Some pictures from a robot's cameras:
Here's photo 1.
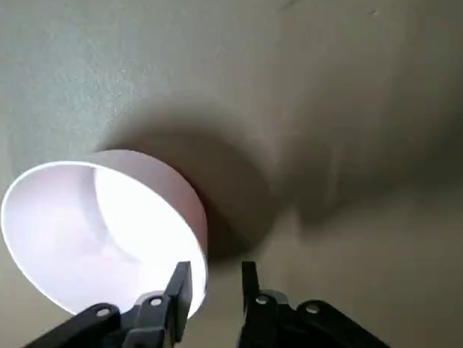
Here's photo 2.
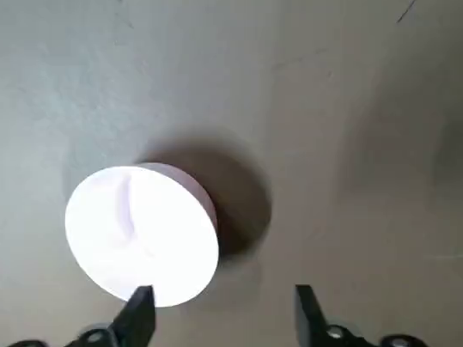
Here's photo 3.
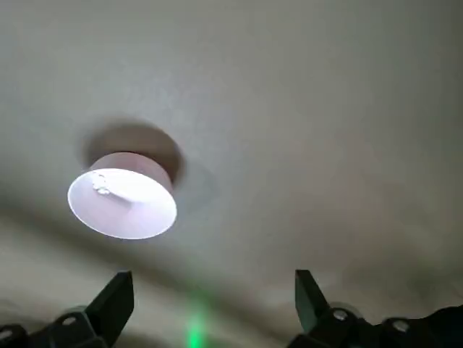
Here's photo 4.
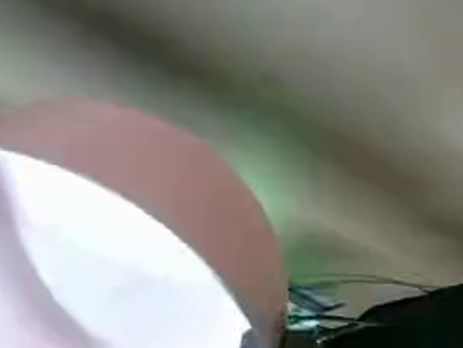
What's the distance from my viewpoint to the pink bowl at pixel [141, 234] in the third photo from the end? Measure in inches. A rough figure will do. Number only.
12
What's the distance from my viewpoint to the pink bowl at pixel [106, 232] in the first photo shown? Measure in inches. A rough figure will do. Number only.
8
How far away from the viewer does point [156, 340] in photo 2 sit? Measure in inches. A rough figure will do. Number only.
13
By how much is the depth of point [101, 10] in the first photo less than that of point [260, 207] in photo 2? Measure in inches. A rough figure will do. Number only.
5
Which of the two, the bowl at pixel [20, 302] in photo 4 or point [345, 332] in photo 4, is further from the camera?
point [345, 332] in photo 4
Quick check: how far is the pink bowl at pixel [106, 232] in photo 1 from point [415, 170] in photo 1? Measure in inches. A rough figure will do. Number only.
8
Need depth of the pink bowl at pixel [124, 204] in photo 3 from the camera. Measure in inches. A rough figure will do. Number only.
14
